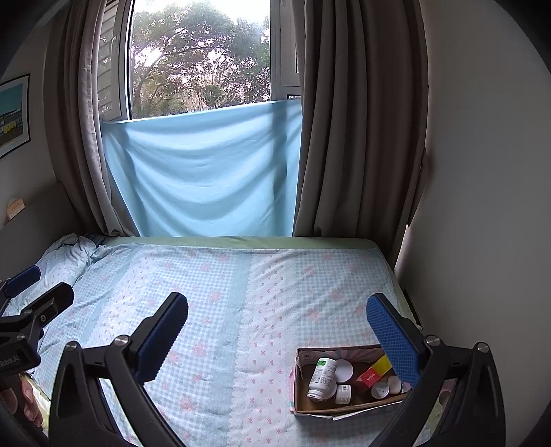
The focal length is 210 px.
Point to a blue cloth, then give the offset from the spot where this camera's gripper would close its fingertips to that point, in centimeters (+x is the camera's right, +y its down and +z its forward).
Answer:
(203, 172), offset (-39.4, -38.0, 93.4)

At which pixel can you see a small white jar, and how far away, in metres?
(344,393), 0.385 metres

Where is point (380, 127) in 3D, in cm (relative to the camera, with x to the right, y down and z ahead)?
(43.3, -45.2, 72.0)

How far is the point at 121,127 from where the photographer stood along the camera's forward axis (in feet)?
2.873

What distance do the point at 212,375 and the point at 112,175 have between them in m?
1.245

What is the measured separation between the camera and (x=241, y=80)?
825mm

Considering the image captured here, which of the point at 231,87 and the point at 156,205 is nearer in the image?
the point at 231,87

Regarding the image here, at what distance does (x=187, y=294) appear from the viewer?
28.67 inches

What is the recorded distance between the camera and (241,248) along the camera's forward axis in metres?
0.934

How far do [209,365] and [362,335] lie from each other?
0.471m

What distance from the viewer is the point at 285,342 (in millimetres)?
578

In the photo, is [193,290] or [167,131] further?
[167,131]

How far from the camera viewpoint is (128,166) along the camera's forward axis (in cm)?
101.9

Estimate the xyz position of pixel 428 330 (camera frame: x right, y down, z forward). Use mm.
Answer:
(655, 409, 664)

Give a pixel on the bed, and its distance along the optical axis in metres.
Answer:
(223, 295), 0.729 metres

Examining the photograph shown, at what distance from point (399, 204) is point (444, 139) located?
382 millimetres

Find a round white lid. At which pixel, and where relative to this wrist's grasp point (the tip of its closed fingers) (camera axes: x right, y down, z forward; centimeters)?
(344, 370), offset (17.7, 31.7, 32.0)

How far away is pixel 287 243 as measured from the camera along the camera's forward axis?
37.67 inches

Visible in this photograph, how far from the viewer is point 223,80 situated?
82.4 centimetres

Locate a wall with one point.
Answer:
(482,206)

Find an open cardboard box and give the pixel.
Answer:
(302,395)

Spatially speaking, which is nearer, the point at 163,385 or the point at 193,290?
the point at 163,385

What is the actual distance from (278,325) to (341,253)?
1.398 feet
